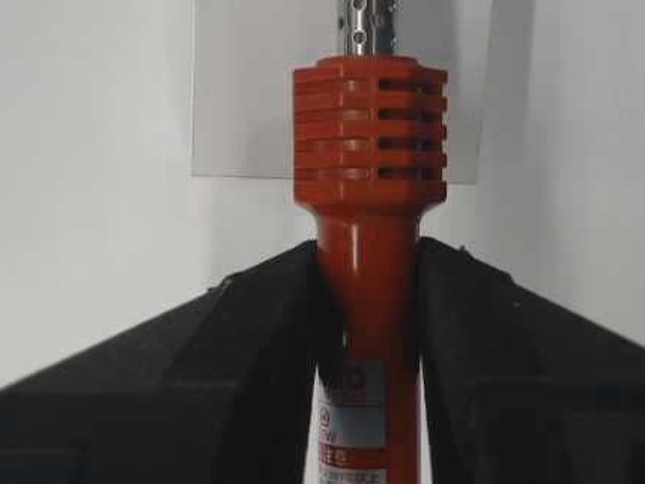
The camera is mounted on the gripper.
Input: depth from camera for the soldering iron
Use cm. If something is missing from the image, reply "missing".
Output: 15 centimetres
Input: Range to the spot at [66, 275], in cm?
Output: 20 centimetres
